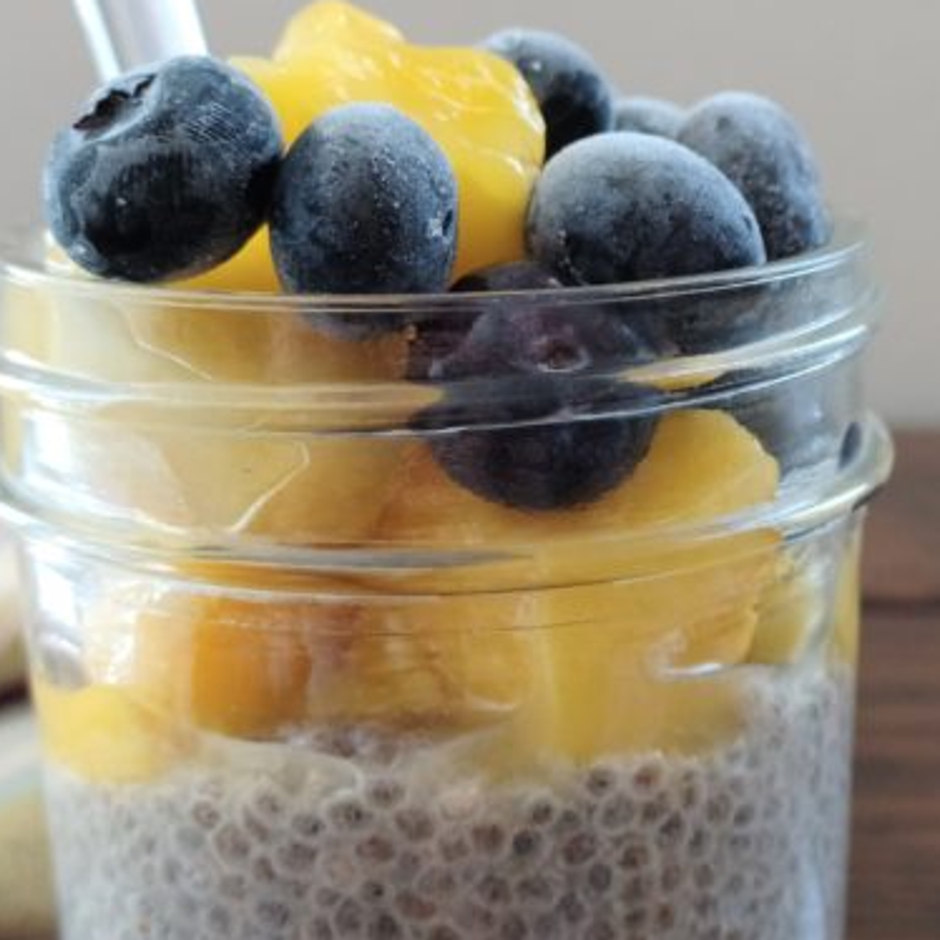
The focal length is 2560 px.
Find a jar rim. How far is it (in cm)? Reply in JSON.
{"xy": [410, 307], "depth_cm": 22.4}
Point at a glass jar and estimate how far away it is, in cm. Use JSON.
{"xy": [448, 878], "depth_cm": 23.3}
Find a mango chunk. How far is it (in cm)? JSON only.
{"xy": [576, 606], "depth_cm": 23.3}
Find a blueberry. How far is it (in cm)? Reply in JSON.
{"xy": [536, 393], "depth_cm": 22.5}
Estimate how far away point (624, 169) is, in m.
0.232
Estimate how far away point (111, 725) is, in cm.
24.8
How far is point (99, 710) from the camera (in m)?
0.250
